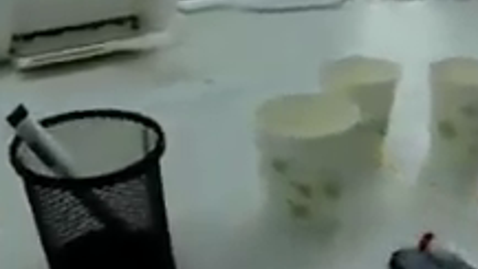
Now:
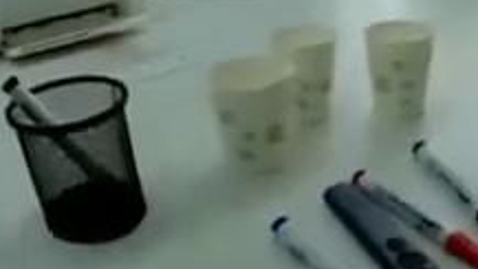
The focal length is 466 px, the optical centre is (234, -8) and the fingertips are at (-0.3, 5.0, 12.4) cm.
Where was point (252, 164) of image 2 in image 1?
[303, 221]
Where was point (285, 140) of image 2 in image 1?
[342, 193]
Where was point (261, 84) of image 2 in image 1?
[324, 131]
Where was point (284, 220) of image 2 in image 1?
out of view
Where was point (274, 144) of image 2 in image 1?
[331, 199]
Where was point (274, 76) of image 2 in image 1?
[339, 121]
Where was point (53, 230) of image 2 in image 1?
out of view
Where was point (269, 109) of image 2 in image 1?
[329, 158]
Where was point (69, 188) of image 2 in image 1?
[80, 236]
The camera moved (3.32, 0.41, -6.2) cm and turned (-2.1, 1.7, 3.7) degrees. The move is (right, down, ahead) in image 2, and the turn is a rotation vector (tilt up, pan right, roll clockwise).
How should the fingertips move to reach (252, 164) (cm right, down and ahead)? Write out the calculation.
Match in image 1: (303, 221)
Lens distortion: too large to triangulate
Estimated depth ≈ 35.8 cm
Right of the camera ≈ 1.4 cm
Down from the camera ≈ 13.8 cm
Offset = (right, down, depth) − fingertips = (1.4, 13.8, 35.8) − (-0.3, 5.0, 12.4) = (1.7, 8.8, 23.4) cm
Would the fingertips close on that exact spot? no
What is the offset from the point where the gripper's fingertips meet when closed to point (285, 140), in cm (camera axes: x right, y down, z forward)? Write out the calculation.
Match in image 1: (342, 193)
Lens distortion: too large to triangulate
Estimated depth ≈ 36.7 cm
Right of the camera ≈ 4.2 cm
Down from the camera ≈ 12.1 cm
Offset = (right, down, depth) − fingertips = (4.2, 12.1, 36.7) − (-0.3, 5.0, 12.4) = (4.5, 7.1, 24.3) cm
Would the fingertips close on that exact spot? no
